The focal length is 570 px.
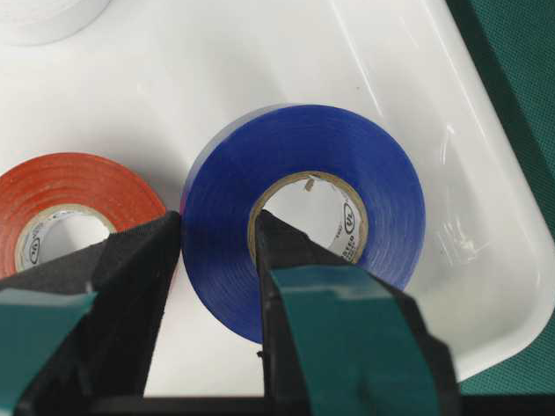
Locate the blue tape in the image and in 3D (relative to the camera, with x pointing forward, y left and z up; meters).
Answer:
(300, 164), at (0.156, -0.006, 0.012)

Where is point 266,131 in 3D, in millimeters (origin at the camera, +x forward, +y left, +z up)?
(153, 3, 20)

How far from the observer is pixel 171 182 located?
229 mm

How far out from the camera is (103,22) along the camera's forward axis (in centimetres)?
23.4

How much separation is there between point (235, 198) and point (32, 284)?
6.7 centimetres

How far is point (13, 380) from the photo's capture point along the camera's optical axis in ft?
0.25

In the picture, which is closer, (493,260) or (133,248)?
(133,248)

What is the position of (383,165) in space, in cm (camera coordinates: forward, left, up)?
(15.6, -2.9, 1.2)

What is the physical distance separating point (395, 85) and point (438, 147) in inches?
1.24

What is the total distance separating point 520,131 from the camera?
0.820 ft

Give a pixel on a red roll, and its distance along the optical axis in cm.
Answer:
[58,184], 20.4 cm

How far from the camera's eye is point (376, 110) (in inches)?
9.52

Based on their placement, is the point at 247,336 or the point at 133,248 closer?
the point at 133,248

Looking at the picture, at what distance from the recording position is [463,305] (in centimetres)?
8.9

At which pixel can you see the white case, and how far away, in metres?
[419, 111], 0.238 metres

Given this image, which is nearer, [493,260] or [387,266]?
[387,266]

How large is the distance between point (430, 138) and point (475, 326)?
167mm

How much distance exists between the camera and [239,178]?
6.06 inches

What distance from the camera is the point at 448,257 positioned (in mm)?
237

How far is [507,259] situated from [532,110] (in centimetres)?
6.8
